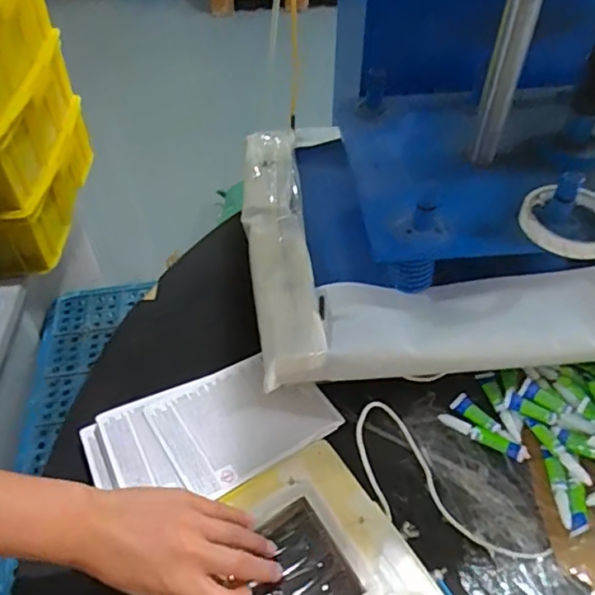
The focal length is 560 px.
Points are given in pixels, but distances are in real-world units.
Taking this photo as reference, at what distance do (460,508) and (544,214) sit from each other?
0.956 ft

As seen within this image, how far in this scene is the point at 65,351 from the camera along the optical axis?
3.389ft

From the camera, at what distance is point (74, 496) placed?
0.406 metres

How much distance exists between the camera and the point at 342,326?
0.551 metres

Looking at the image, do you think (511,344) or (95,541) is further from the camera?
(511,344)

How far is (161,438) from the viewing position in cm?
53.8

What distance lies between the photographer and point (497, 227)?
0.554 metres

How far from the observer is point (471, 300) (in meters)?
0.560

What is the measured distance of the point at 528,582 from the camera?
48.2 cm

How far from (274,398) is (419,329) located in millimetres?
160

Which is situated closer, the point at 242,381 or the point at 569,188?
the point at 569,188

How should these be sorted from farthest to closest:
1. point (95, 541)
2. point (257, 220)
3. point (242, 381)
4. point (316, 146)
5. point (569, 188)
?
point (316, 146) → point (257, 220) → point (242, 381) → point (569, 188) → point (95, 541)

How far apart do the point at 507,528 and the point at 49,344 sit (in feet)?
2.751

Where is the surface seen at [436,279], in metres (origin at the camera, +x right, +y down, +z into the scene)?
(0.142, -0.019, 0.580)

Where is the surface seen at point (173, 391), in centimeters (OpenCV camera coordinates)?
(-12.5, 9.4, 57.1)

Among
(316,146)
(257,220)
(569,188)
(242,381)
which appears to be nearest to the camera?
(569,188)

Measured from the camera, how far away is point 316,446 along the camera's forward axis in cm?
52.2

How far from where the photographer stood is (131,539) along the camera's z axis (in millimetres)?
402

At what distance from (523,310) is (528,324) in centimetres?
1.4

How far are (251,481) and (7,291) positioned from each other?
0.657 m

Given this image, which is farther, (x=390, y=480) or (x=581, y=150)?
(x=581, y=150)

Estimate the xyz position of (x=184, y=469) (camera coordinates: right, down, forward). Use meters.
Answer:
(-0.103, 0.156, 0.521)

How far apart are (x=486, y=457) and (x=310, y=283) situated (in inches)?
9.43
